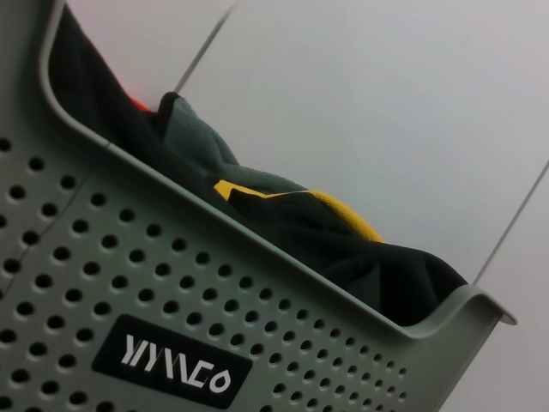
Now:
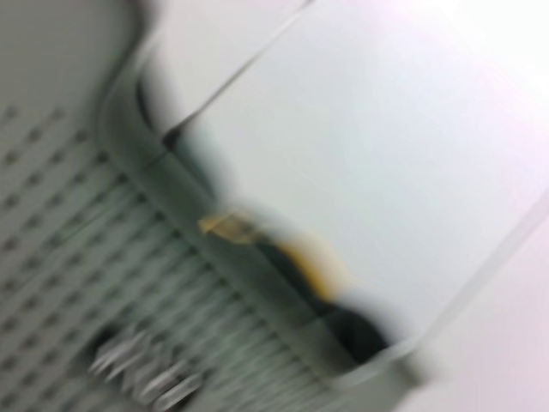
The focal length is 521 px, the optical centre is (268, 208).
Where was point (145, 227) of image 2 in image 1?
[120, 227]
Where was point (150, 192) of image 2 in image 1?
[117, 185]
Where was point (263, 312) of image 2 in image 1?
[282, 298]
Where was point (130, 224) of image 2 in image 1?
[102, 226]
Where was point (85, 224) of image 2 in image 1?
[46, 236]
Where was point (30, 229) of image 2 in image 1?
out of view
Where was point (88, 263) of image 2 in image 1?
[61, 281]
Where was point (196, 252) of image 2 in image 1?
[188, 245]
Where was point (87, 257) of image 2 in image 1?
[57, 274]
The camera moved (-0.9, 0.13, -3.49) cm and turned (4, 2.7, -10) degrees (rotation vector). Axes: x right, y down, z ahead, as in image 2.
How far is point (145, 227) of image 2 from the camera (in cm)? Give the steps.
Match in image 1: (120, 227)
Lens distortion: small
Without the rotation = (120, 227) rotated by (-4, -2.7, 10) degrees = (88, 235)
Parallax in x = 88 - 145 = -57 px
Pixels from centre = 88 - 268 = -180 px
Depth = (focal length * move right - pixels from centre * move ahead) / parallax = (521 * (-0.9) - (-180) * (-3.49)) / (-57) = (-468.9 - 628.2) / (-57) = -1097.1 / (-57) = 19.2 cm
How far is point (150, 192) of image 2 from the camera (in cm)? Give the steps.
Match in image 1: (117, 185)
Lens distortion: small
Without the rotation = (117, 185) rotated by (-4, -2.7, 10) degrees = (94, 193)
Parallax in x = 94 - 150 = -56 px
Pixels from centre = 94 - 268 = -174 px
Depth = (focal length * move right - pixels from centre * move ahead) / parallax = (521 * (-0.9) - (-174) * (-3.49)) / (-56) = (-468.9 - 607.26) / (-56) = -1076.16 / (-56) = 19.2 cm
